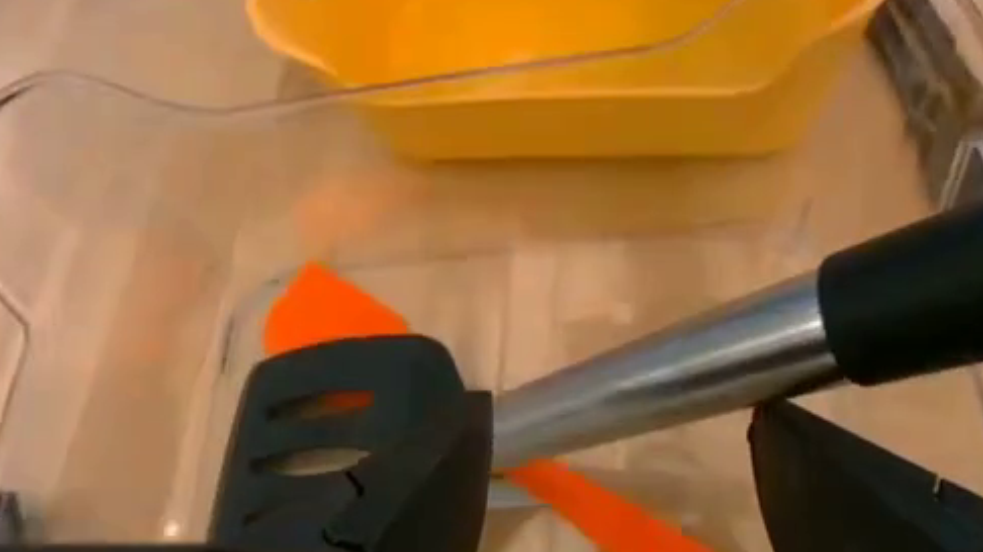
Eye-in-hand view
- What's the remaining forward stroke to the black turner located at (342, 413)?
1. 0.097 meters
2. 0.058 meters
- 1.
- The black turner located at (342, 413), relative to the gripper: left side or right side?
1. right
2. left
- 2.
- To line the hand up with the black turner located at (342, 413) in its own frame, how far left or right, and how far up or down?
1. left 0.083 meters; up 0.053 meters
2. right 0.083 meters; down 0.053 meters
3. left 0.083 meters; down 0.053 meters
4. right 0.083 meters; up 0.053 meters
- 3.
